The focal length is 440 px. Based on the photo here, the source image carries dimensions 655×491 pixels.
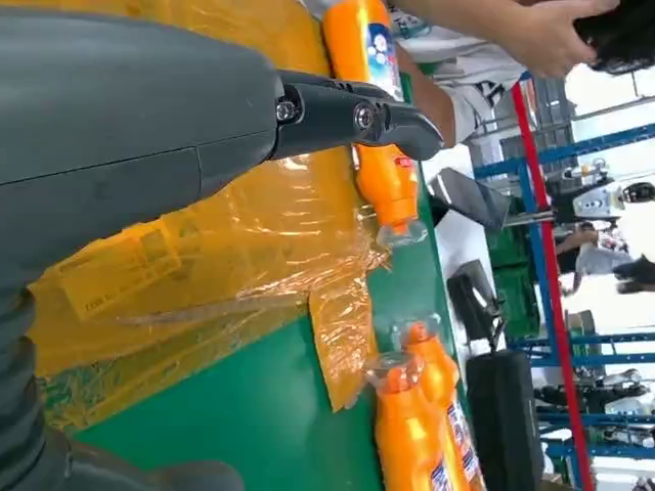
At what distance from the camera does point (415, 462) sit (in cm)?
44.9

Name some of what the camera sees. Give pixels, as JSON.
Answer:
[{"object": "yellow sheet", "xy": [200, 255]}]

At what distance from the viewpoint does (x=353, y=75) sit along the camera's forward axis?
502mm

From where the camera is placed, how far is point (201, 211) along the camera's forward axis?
0.308 meters

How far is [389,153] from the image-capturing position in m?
0.513

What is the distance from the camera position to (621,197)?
4.215 meters
